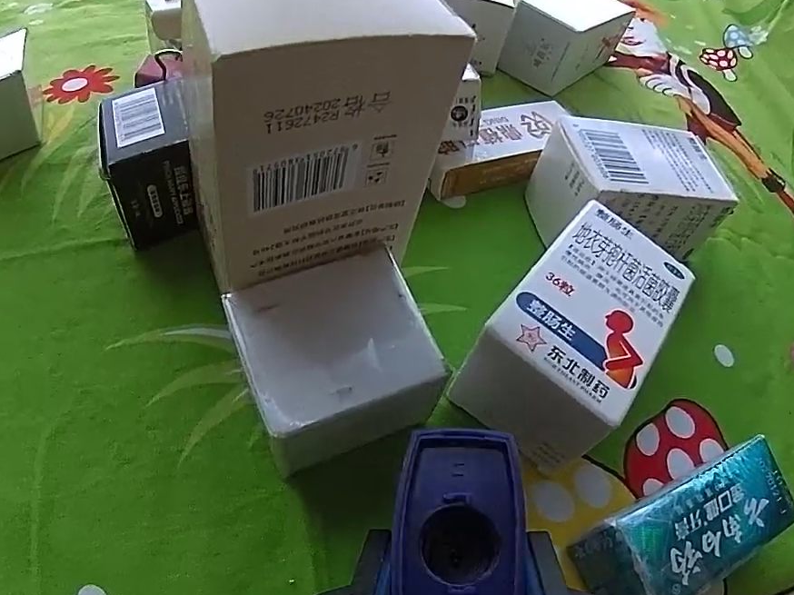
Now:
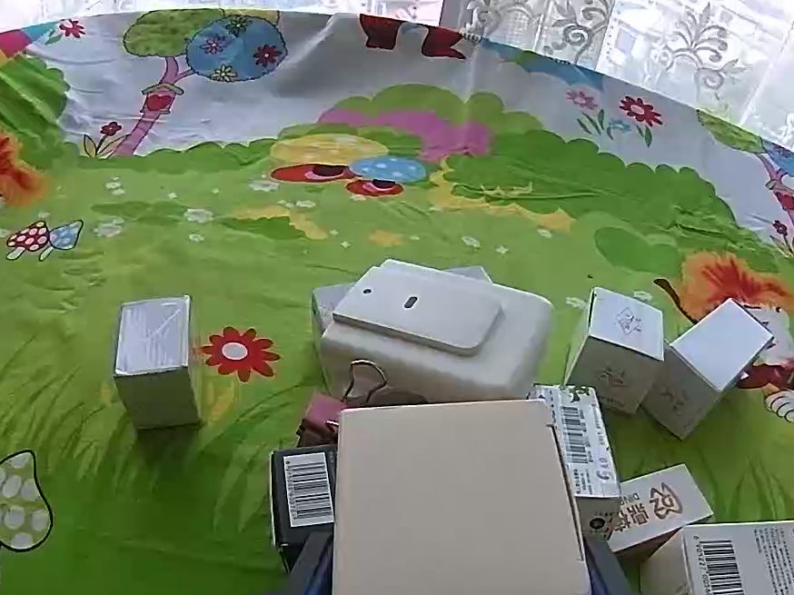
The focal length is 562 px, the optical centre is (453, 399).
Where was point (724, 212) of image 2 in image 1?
out of view
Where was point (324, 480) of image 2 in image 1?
[154, 105]
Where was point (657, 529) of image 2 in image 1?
[534, 144]
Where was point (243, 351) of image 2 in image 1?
[82, 82]
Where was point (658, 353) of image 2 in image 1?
[507, 1]
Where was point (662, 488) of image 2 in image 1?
[534, 115]
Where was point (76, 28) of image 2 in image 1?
out of view
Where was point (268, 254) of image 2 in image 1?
[106, 14]
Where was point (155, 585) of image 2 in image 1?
out of view
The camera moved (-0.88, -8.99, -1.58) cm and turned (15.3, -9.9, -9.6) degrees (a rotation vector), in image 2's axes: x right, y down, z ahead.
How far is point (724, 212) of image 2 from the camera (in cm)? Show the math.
In image 1: out of view, so can't triangulate
Depth by eye ≈ 43.1 cm
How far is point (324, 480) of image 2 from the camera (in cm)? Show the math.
In image 1: (154, 105)
Lens distortion: too large to triangulate
Depth by eye ≈ 18.8 cm
